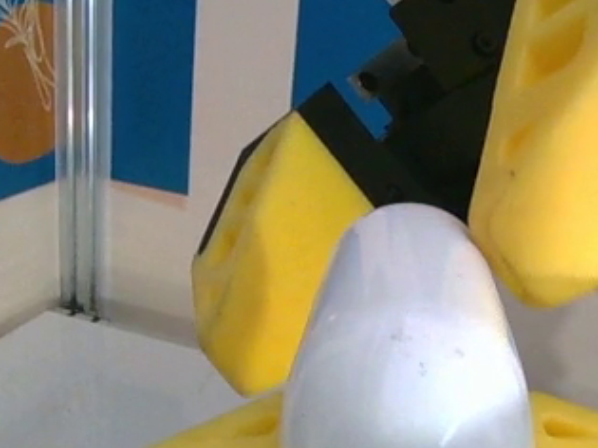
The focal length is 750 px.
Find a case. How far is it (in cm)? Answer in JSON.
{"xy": [409, 403], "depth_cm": 5.4}
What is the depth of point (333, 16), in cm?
71.3
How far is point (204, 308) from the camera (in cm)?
14.6
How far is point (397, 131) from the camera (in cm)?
18.8
